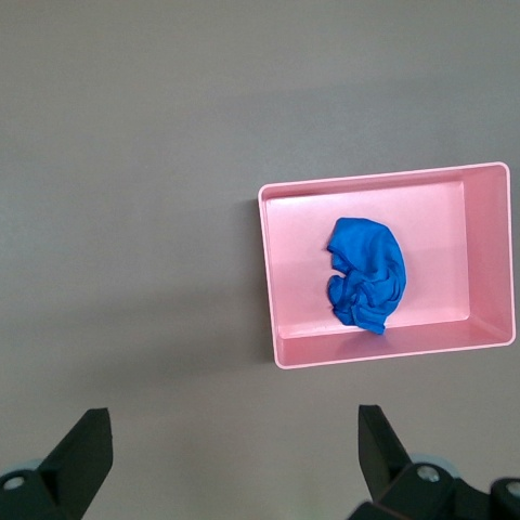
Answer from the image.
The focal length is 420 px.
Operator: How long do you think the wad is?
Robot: 16.6 centimetres.
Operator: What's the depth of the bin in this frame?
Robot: 59.1 centimetres.
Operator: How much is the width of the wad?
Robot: 10.4 centimetres.
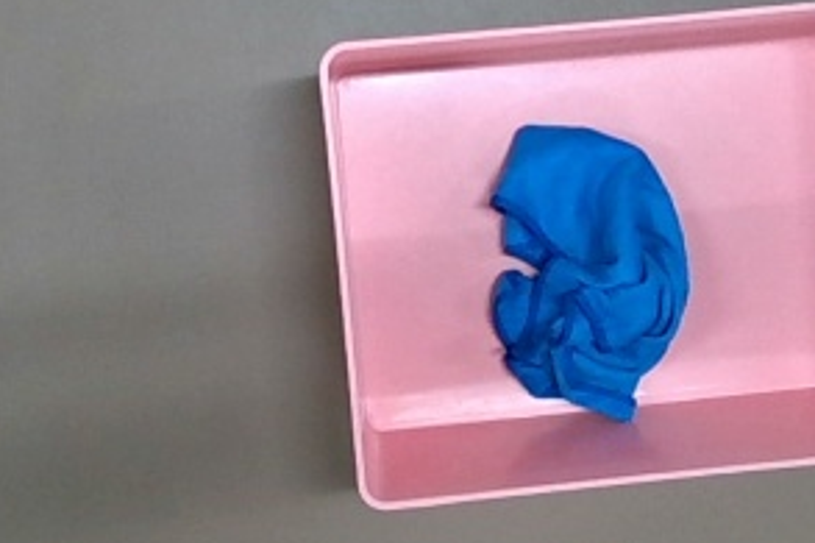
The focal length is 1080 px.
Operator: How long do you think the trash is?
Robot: 16.5 centimetres.
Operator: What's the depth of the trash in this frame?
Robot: 62.5 centimetres.
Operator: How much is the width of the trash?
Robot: 10.6 centimetres.
